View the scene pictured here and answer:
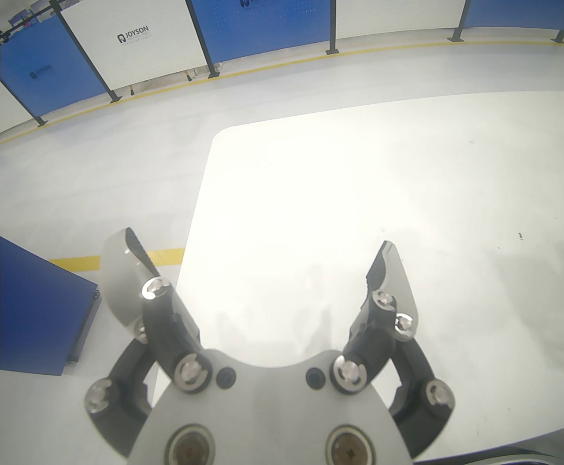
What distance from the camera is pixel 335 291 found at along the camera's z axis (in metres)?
0.261

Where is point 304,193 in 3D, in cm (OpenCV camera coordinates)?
(5.3, -6.7, 36.3)

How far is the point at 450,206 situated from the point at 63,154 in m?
3.304

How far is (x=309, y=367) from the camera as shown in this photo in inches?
2.56

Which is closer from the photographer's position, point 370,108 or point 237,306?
point 237,306

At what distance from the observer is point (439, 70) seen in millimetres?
1894

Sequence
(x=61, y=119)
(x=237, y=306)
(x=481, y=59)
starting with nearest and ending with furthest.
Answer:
(x=237, y=306), (x=481, y=59), (x=61, y=119)

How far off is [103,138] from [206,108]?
1.186 meters

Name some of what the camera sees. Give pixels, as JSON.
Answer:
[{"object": "blue cabinet", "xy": [35, 313]}]

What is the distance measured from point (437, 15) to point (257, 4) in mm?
1984

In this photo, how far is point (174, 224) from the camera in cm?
132.6

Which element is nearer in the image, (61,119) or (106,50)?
(106,50)

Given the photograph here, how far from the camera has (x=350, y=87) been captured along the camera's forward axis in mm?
1937

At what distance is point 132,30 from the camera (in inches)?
83.72

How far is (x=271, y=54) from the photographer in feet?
8.390

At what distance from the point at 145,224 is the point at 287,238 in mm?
1366

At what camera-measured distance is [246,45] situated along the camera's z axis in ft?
7.849

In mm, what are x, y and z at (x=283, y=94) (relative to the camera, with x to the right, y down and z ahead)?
(91, -1361, 2055)
